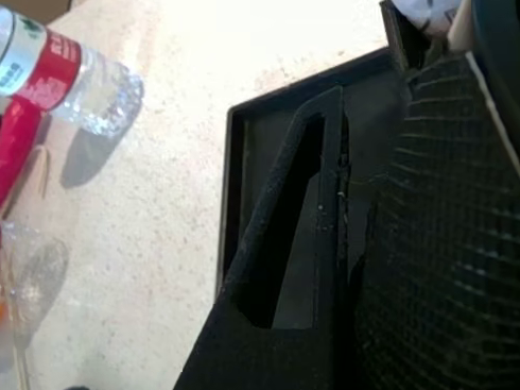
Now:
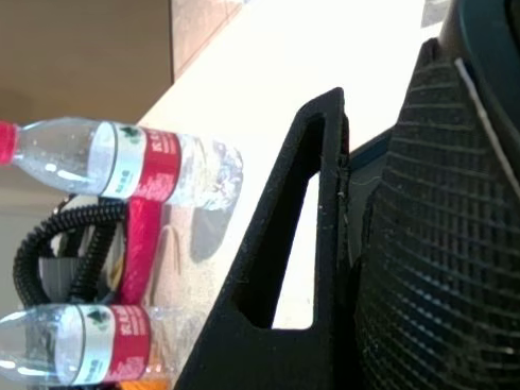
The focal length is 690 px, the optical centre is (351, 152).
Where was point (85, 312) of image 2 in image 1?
out of view
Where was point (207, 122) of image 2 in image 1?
[111, 47]
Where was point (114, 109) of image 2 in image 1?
out of view
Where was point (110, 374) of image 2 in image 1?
out of view
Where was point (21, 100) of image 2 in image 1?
out of view
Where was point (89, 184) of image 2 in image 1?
out of view
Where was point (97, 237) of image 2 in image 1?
out of view
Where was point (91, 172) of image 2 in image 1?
out of view
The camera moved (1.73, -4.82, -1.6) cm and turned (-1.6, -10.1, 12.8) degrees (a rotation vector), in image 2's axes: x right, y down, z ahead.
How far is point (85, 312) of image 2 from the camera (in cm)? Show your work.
In image 1: out of view, so can't triangulate
Depth by eye ≈ 56.5 cm
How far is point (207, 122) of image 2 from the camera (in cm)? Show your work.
In image 1: (111, 47)
Lens distortion: small
Without the rotation = (111, 47) rotated by (1.6, 10.1, -12.8) degrees = (221, 73)
Shift in y = 73 - 122 = -49 px
Pixels from centre = 73 - 152 = -79 px
Depth = (focal length · move down - pixels from centre · move ahead) / shift = (690 · (-4.82) - (-79) · (-1.6)) / (-49) = (-3325.8 - 126.4) / (-49) = -3452.2 / (-49) = 70.5 cm
